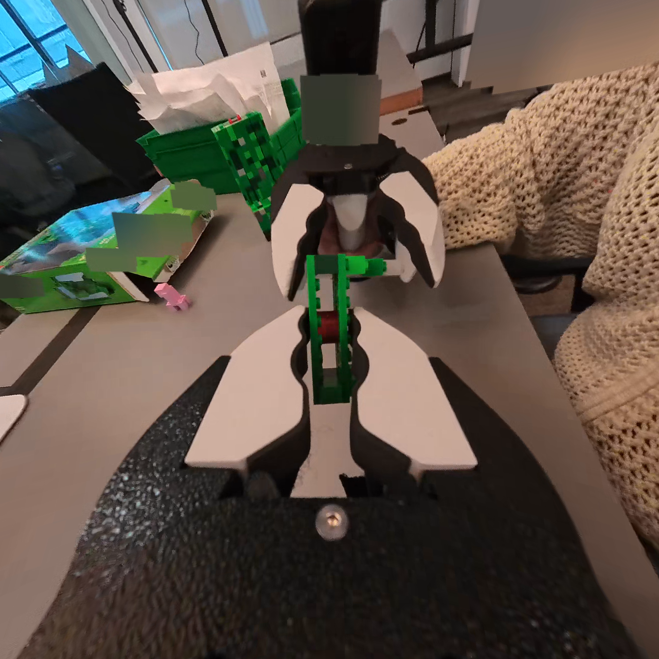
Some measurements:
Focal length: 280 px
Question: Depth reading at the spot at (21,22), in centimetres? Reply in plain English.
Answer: In this image, the depth of the spot at (21,22) is roughly 289.6cm.

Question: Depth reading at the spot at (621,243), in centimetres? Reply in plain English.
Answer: In this image, the depth of the spot at (621,243) is roughly 21.7cm.

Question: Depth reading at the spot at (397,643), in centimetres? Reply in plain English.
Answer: In this image, the depth of the spot at (397,643) is roughly 3.7cm.

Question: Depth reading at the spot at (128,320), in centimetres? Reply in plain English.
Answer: In this image, the depth of the spot at (128,320) is roughly 39.4cm.

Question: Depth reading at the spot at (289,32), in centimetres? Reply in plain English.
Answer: In this image, the depth of the spot at (289,32) is roughly 300.4cm.

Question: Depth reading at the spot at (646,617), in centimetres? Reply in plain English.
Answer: In this image, the depth of the spot at (646,617) is roughly 12.8cm.

